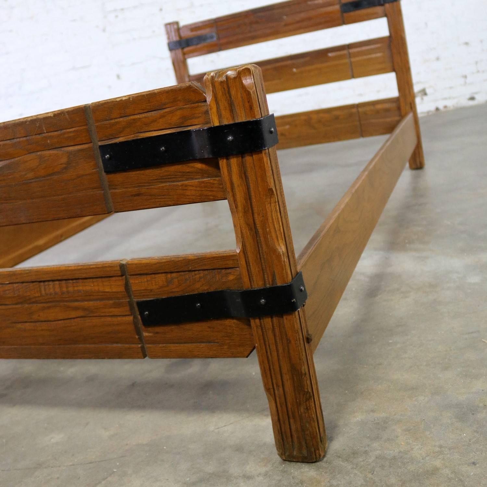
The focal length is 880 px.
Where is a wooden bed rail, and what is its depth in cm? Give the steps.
Location: (350, 228)
Edges: (311, 345), (410, 113)
Size in pixels = sqrt((410 - 311)^2 + (345 - 113)^2) = 252 px
Real size: about 70.0 cm
Distance = focal length * real size / size in pixels = 880 * 70.0 / 252 = 244.4 cm
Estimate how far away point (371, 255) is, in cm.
329.9
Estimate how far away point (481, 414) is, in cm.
202.7
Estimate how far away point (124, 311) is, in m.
2.097
